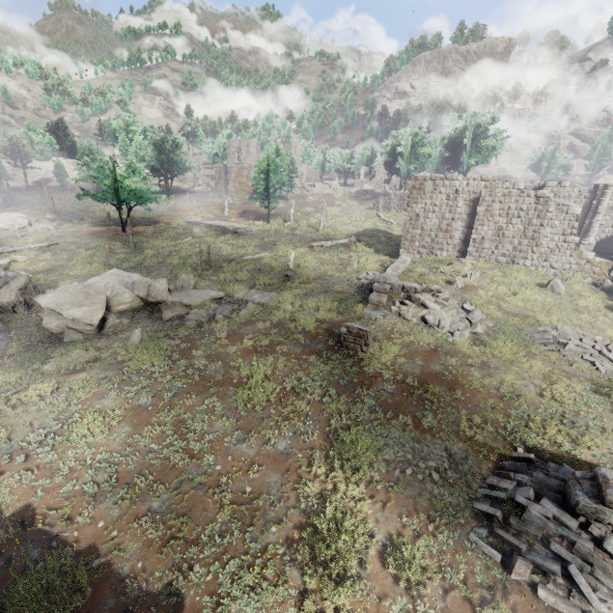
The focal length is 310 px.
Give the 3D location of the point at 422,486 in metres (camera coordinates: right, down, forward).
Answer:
(3.20, 4.95, 8.53)

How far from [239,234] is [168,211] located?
2555 cm

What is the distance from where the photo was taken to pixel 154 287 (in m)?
19.6

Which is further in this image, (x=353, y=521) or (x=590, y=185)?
(x=590, y=185)

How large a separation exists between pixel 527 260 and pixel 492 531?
21.1 m

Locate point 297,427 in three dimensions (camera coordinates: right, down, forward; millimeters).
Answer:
(-284, 3937, 10089)

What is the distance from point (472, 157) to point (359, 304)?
4518 centimetres

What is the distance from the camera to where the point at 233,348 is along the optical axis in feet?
42.9

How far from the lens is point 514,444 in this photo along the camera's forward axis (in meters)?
9.74

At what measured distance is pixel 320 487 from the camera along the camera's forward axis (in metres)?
8.31

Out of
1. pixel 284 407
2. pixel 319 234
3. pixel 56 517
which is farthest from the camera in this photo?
pixel 319 234

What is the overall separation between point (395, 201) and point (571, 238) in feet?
88.0

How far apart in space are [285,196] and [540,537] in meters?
64.7

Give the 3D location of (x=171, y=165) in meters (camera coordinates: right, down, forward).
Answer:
(-30.19, -31.52, 68.98)

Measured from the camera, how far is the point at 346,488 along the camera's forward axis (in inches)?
328

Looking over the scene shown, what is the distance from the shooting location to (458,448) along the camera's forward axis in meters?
9.62

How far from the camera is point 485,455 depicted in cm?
950

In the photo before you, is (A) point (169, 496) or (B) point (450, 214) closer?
(A) point (169, 496)

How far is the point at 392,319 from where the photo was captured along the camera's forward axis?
15.4m

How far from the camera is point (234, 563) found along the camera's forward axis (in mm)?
6765

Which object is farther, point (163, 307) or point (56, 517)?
point (163, 307)

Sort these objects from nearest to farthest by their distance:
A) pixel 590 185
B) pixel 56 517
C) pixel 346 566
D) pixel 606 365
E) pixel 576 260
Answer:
pixel 346 566, pixel 56 517, pixel 606 365, pixel 576 260, pixel 590 185

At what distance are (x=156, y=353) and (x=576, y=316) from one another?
2165cm
